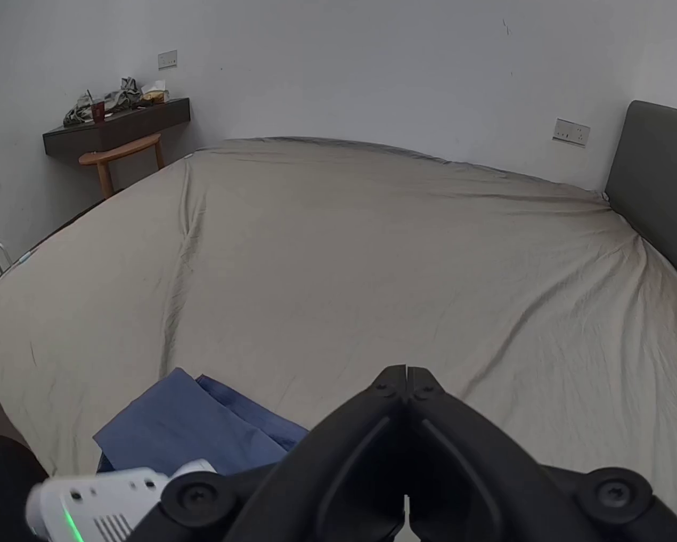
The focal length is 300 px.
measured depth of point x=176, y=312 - 20.1 inches
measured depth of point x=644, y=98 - 28.1 inches
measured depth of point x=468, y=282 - 22.4 inches
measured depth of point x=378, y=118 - 49.4 inches
